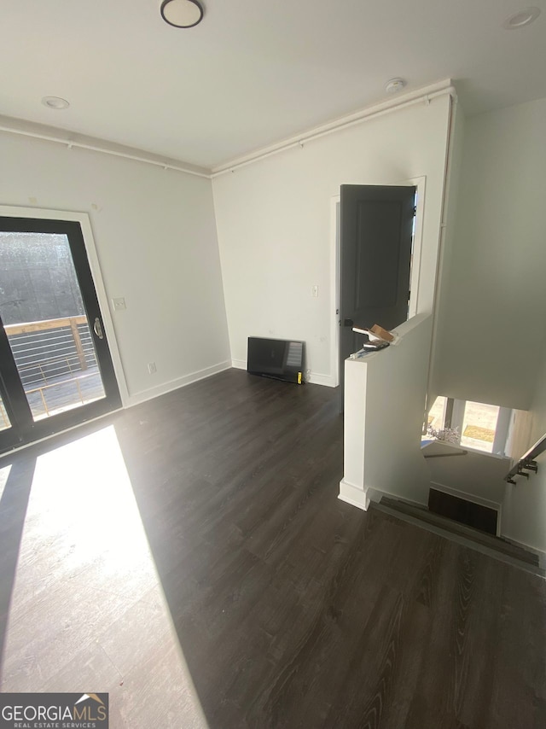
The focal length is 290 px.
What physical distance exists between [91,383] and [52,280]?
1100mm

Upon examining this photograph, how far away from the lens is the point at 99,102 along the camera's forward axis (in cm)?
221

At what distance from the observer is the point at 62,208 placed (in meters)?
2.73

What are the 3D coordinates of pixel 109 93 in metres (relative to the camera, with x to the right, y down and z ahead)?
(-1.17, -1.94, 2.09)

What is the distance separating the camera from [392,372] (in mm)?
2000

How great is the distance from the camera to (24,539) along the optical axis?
5.85 ft

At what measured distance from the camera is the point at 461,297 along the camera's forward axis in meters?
3.27

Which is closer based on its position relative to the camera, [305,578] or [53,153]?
[305,578]

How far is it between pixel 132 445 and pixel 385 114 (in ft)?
12.3

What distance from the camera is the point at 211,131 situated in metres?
2.79

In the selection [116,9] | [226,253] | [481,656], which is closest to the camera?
[481,656]

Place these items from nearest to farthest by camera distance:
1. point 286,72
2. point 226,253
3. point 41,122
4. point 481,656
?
point 481,656
point 286,72
point 41,122
point 226,253

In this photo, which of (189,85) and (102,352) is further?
(102,352)

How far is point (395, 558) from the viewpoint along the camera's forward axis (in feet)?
4.88

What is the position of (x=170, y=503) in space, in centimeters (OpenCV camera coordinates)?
(-70, 94, 198)

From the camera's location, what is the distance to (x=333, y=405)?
318cm

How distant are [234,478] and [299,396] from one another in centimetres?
152

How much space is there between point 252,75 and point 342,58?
605mm

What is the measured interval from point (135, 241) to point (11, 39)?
1.75 metres

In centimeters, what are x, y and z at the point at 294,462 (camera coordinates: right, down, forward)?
(17, 78, 231)

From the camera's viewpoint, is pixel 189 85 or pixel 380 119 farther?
pixel 380 119

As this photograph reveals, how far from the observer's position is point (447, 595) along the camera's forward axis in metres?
1.31

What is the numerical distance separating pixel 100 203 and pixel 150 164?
2.54 feet
